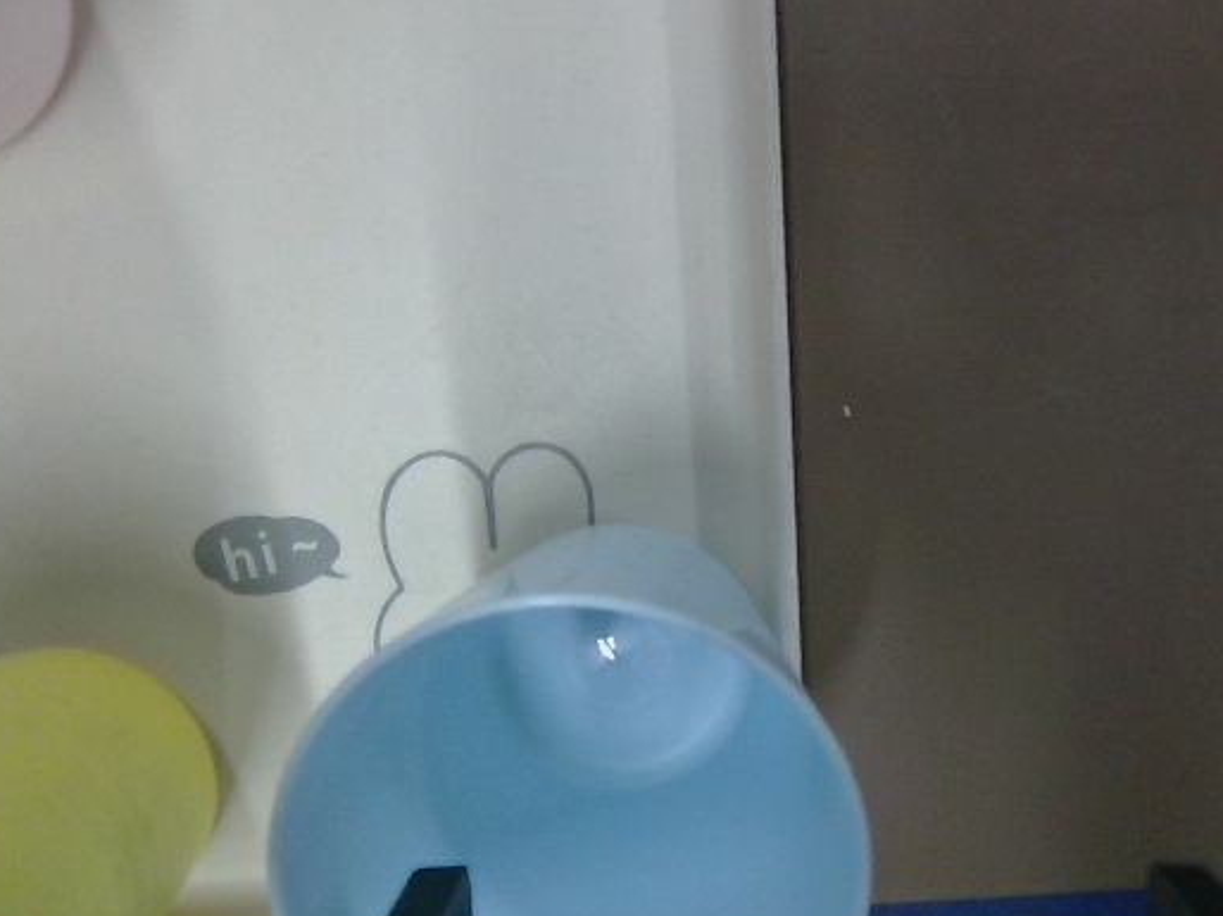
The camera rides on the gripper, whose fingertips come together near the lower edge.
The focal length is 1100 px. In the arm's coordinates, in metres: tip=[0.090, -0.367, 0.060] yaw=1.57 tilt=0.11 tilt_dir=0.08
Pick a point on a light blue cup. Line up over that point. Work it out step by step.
Light blue cup: at (598, 736)
Where the gripper would land: (819, 887)
Offset right in the image ≈ -0.039 m
Offset up in the image ≈ -0.001 m
Image right, in the arm's axes = (cos(yaw), sin(yaw)) = (cos(1.57), sin(1.57)) = (0.001, 1.000)
Image up, in the arm's axes = (-sin(yaw), cos(yaw)) = (-1.000, 0.001)
Move = offset right * image right + offset up * image up = -0.039 * (0.001, 1.000) + (-0.001) * (-1.000, 0.001) = (0.001, -0.039) m
Target = tip + move = (0.090, -0.367) + (0.001, -0.039) = (0.091, -0.406) m
Distance to move = sqrt(0.001^2 + (-0.039)^2) = 0.039 m
Lined up to begin with (within 0.02 m)? 0.039 >= 0.02, so no
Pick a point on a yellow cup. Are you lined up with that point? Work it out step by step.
Yellow cup: at (91, 767)
Where the gripper would land: (819, 887)
Offset right in the image ≈ -0.121 m
Offset up in the image ≈ 0.008 m
Image right, in the arm's axes = (cos(yaw), sin(yaw)) = (cos(1.57), sin(1.57)) = (0.001, 1.000)
Image up, in the arm's axes = (-sin(yaw), cos(yaw)) = (-1.000, 0.001)
Move = offset right * image right + offset up * image up = -0.121 * (0.001, 1.000) + 0.008 * (-1.000, 0.001) = (-0.008, -0.121) m
Target = tip + move = (0.090, -0.367) + (-0.008, -0.121) = (0.082, -0.488) m
Distance to move = sqrt((-0.008)^2 + (-0.121)^2) = 0.121 m
Lined up (within 0.02 m)? 0.121 >= 0.02, so no
